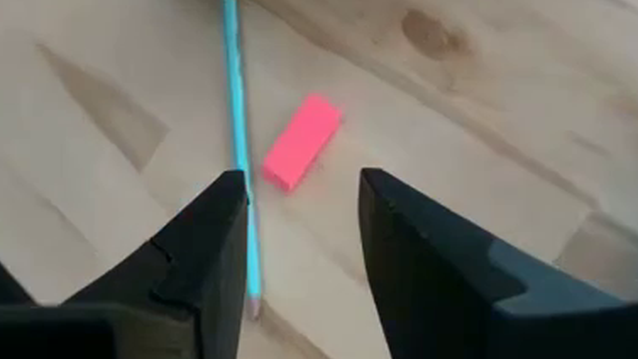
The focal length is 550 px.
Planning a pinch grasp on the small pink eraser @ 298,141: how wide is it? 2.1cm
How long is the small pink eraser @ 298,141 physically? 5.1cm
depth of the small pink eraser @ 298,141 27.6cm
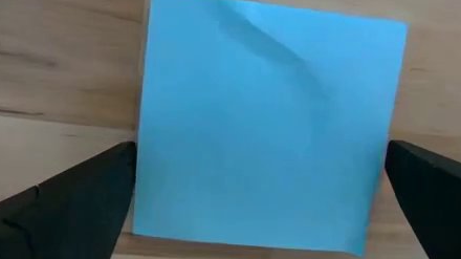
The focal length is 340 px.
Planning a pinch grasp on the light blue square notepad @ 270,122: how wide is it? 7.7cm
depth of the light blue square notepad @ 270,122 10.3cm
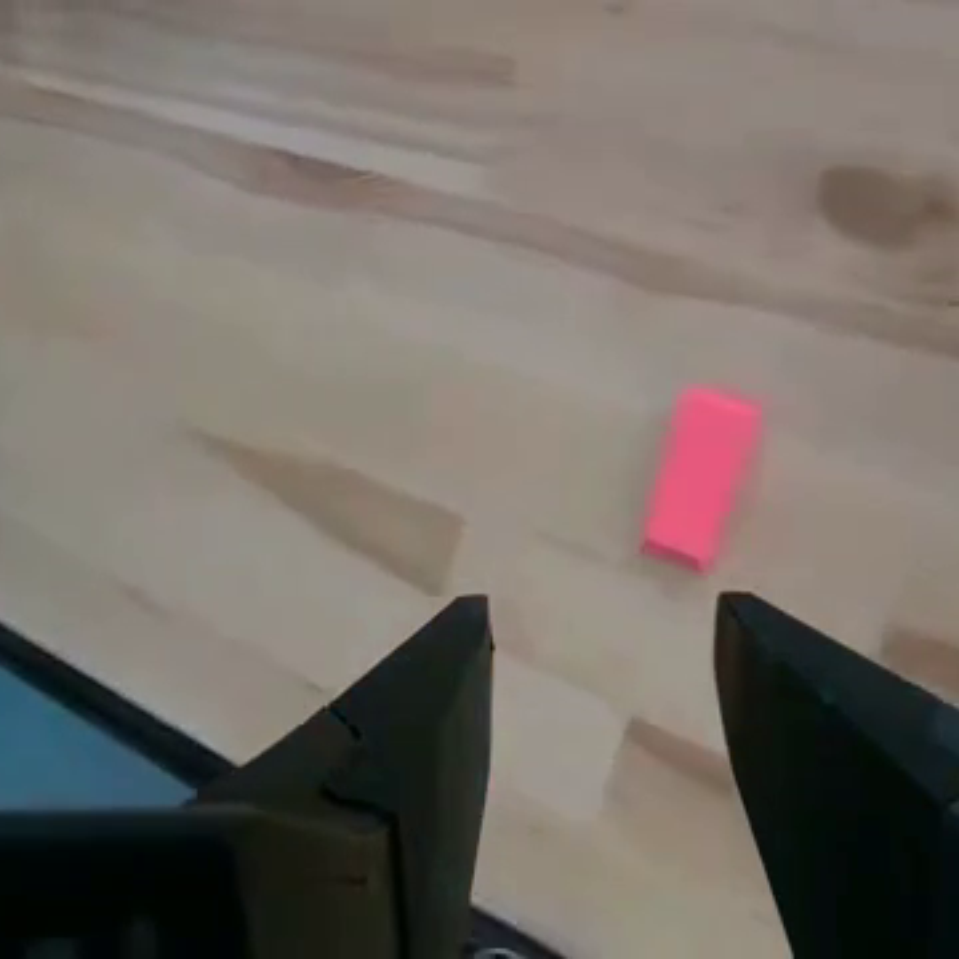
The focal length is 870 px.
Planning a pinch grasp on the small flat pink-red eraser block @ 699,478: how wide is it? 2.3cm
depth of the small flat pink-red eraser block @ 699,478 23.6cm
